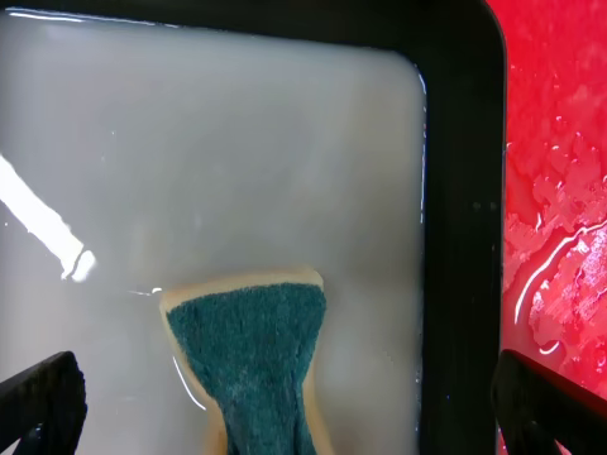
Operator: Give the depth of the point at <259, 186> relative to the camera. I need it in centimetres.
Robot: 15.6
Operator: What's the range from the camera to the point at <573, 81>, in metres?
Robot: 0.185
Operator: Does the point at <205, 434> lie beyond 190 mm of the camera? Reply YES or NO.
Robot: NO
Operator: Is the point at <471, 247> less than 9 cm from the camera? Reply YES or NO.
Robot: NO
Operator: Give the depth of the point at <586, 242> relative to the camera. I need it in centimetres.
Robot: 18.5
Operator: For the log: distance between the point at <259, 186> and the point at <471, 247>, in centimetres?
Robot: 7.9
